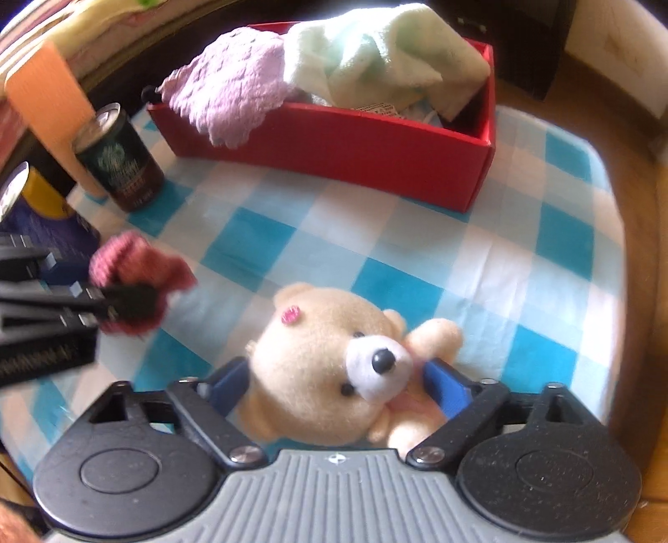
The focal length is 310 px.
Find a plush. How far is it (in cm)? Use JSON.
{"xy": [335, 364], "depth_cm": 11.7}
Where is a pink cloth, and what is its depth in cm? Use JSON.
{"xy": [226, 91], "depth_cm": 17.5}
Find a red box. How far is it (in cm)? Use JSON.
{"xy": [439, 166], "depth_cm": 18.0}
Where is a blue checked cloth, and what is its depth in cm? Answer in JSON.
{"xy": [530, 272], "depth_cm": 18.9}
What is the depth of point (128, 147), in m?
0.19
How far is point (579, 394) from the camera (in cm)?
15.4
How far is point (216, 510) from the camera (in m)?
0.04
